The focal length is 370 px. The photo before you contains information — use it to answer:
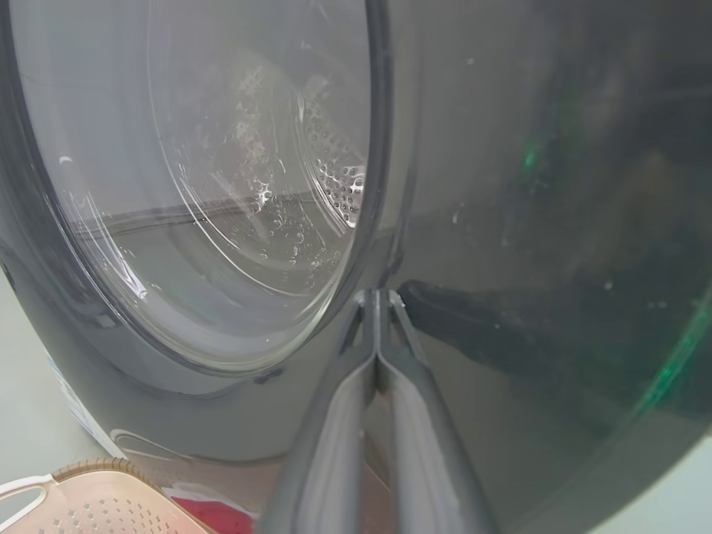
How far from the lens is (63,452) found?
47.9cm

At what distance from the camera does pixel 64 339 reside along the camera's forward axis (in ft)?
0.86

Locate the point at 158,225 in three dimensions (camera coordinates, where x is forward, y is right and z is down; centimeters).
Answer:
(29.4, -15.6, -3.3)

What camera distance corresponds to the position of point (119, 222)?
0.29 meters

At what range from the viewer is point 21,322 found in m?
0.72

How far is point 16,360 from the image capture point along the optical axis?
0.63 m

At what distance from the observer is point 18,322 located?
724mm

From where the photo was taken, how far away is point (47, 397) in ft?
1.84

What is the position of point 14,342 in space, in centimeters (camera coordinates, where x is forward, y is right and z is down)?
(66.7, -63.9, 14.0)

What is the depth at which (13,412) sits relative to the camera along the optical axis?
0.53 meters

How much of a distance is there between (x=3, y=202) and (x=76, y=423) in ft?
1.37

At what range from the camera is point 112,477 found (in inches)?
12.73

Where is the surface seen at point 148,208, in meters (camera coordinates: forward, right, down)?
(0.296, -0.164, -0.046)
